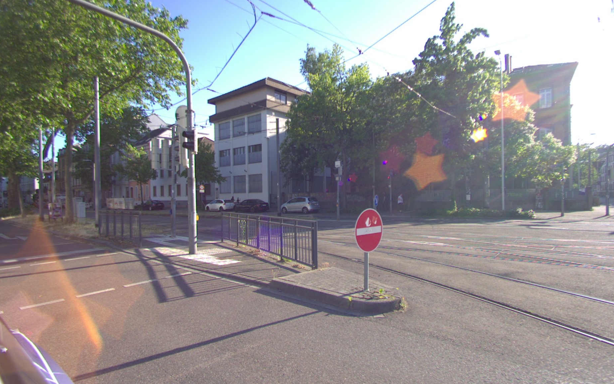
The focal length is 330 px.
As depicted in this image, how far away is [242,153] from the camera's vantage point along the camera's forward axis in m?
44.3

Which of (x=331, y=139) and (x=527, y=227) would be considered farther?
(x=331, y=139)

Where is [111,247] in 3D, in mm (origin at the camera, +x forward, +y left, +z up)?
(9878, 5808, -1593)

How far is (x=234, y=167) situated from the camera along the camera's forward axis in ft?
148

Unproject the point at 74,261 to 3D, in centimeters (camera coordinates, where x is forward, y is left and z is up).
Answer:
(794, 554, -161)

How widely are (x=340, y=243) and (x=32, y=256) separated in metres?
8.66

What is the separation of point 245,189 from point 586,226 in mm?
35843

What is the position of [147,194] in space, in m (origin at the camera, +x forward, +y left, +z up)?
(61.85, 29.67, -0.44)

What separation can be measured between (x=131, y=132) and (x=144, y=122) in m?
4.04

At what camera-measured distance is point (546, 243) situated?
9792 millimetres

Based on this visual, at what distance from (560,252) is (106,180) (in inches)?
2932

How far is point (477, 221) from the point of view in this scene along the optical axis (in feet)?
59.5

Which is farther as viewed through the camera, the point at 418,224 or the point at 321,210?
the point at 321,210

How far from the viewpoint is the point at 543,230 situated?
504 inches

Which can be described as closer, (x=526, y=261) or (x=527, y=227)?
(x=526, y=261)

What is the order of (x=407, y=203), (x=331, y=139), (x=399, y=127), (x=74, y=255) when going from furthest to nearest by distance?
(x=407, y=203), (x=331, y=139), (x=399, y=127), (x=74, y=255)

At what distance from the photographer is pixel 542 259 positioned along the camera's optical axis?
752cm

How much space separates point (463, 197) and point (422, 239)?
18.5 m

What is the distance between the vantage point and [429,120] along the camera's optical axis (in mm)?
24784

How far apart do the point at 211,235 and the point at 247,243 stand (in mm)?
3650

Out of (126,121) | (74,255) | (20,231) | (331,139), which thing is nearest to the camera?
(74,255)

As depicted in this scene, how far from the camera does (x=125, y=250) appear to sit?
9.20m

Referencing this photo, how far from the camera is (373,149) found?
3117 cm
